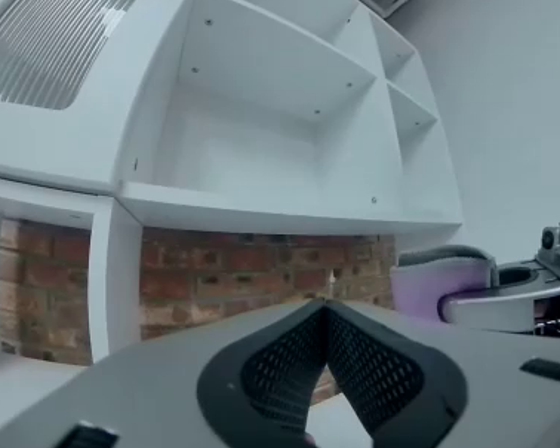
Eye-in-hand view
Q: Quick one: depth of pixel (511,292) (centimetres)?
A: 11.0 cm
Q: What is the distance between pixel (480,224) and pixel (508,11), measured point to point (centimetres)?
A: 99.5 cm
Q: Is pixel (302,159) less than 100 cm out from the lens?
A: yes
